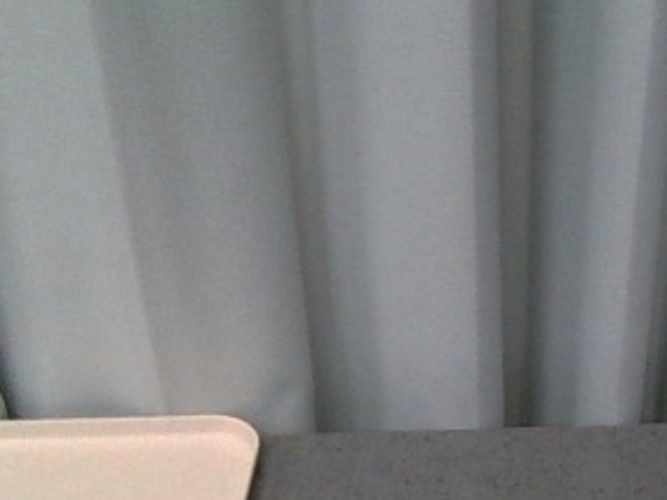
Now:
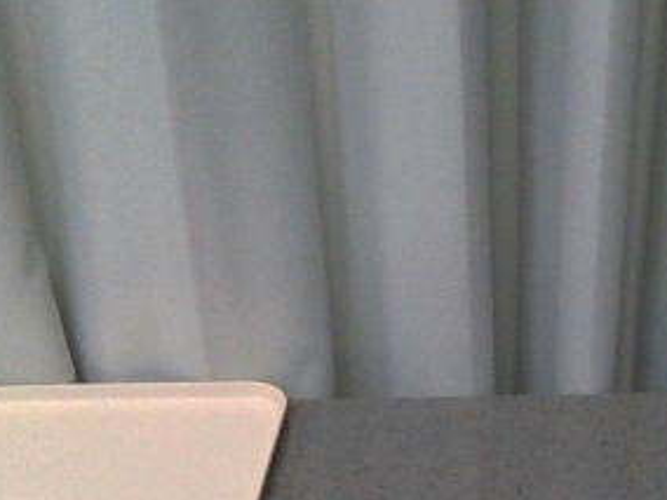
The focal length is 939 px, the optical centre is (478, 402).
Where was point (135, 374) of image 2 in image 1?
[74, 406]
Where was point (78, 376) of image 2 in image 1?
[7, 409]
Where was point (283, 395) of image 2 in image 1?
[254, 432]
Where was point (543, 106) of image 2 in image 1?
[567, 87]
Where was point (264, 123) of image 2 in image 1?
[225, 108]
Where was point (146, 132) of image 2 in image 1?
[77, 121]
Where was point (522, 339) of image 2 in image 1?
[536, 360]
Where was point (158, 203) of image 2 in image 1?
[96, 207]
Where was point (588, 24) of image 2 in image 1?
out of view
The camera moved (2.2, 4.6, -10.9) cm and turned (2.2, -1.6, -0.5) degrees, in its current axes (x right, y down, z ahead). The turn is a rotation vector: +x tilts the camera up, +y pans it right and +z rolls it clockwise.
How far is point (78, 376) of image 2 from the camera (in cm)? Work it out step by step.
Same point in image 1: (7, 409)
Lens distortion: small
Corrected for the turn = (7, 409) rotated by (-2.2, 1.6, 0.5) degrees = (39, 441)
Shift in y = 441 - 376 = 65 px
Pixels from centre = 441 - 402 = 39 px
Depth = (focal length × move down - pixels from centre × move ahead) / shift = (939 × 4.6 - 39 × (-10.9)) / 65 = (4319.4 - (-425.1)) / 65 = 4744.5 / 65 = 73.0 cm
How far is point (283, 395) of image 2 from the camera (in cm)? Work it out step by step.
Same point in image 1: (254, 432)
Lens distortion: small
Corrected for the turn = (254, 432) rotated by (-2.2, 1.6, 0.5) degrees = (281, 466)
Shift in y = 466 - 395 = 71 px
Pixels from centre = 466 - 402 = 64 px
Depth = (focal length × move down - pixels from centre × move ahead) / shift = (939 × 4.6 - 64 × (-10.9)) / 71 = (4319.4 - (-697.6)) / 71 = 5017 / 71 = 70.7 cm
